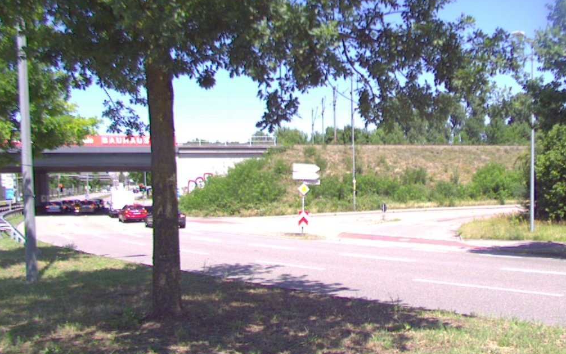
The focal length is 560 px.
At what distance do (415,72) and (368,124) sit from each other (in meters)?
1.46

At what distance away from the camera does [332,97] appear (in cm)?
7184

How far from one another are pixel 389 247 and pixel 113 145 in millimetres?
43918

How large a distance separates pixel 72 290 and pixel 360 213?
39478 mm

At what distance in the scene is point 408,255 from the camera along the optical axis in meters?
17.9

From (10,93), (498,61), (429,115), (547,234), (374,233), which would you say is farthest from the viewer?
(374,233)

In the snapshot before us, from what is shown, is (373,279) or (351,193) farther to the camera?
(351,193)

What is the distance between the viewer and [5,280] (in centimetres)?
1205

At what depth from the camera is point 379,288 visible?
1023 cm

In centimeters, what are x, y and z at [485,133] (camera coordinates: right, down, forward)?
(2760, -585, 7371)

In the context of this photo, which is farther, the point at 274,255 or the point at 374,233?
the point at 374,233

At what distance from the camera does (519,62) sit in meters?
4.51

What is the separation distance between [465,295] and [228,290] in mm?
3960

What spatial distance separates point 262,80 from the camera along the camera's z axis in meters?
4.57

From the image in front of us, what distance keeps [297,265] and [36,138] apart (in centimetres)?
699

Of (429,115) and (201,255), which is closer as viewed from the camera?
(429,115)

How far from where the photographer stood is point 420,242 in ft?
80.1

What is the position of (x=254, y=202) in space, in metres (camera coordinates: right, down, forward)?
(-2.47, 2.29, 51.12)

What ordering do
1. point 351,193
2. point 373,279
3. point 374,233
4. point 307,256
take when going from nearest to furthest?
point 373,279 → point 307,256 → point 374,233 → point 351,193

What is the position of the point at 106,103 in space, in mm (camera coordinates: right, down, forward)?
(-2567, -1049, 8812)

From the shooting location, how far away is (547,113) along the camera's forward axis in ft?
56.1

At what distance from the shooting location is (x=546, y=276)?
1168 cm

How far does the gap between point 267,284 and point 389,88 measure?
20.4 feet
